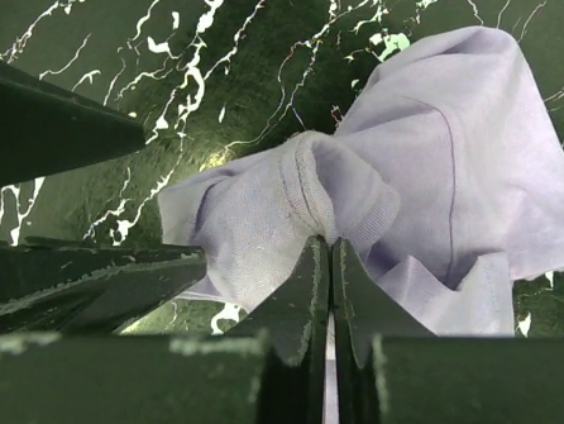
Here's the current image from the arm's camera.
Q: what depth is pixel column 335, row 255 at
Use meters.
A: approximately 0.128 meters
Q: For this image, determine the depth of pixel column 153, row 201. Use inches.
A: approximately 12.7 inches
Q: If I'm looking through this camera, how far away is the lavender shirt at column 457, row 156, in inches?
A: approximately 9.1 inches
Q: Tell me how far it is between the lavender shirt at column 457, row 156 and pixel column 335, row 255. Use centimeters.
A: approximately 13.1 centimeters
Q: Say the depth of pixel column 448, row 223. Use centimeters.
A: approximately 24.3 centimeters
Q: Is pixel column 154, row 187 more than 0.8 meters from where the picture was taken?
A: no
